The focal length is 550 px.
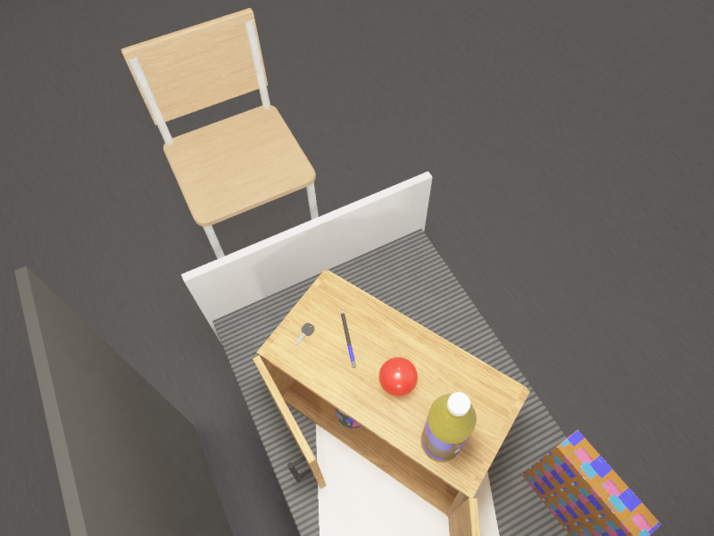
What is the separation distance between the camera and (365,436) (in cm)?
121.0

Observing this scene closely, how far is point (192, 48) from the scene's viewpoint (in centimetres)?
173.1

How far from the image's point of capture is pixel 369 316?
42.03 inches

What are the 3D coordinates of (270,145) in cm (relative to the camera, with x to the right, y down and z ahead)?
(-30.8, -43.9, 195.8)

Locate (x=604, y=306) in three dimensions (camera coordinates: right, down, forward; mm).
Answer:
(957, 150, 2115)

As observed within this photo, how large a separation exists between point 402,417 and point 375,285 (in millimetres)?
503

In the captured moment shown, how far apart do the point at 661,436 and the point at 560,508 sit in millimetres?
1009

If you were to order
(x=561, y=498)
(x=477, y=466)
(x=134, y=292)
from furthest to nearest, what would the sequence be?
(x=134, y=292) → (x=561, y=498) → (x=477, y=466)

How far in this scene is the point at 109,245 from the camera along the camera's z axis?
2306 mm

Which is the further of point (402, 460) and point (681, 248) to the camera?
point (681, 248)

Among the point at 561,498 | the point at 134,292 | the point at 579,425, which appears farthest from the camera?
the point at 134,292

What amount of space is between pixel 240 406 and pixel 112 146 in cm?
145.7

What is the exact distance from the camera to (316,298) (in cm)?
109.0

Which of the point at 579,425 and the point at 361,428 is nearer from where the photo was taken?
the point at 361,428

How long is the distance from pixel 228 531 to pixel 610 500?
1.202 metres

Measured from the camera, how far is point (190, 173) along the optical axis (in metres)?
1.898

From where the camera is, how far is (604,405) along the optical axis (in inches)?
75.64

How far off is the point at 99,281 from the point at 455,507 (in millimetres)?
1756

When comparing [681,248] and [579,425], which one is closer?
[579,425]

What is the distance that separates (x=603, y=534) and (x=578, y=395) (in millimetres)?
1031

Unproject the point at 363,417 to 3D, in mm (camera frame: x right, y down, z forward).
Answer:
(12, 264, 968)

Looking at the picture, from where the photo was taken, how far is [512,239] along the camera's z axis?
2.280m

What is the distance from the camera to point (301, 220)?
2.353 metres
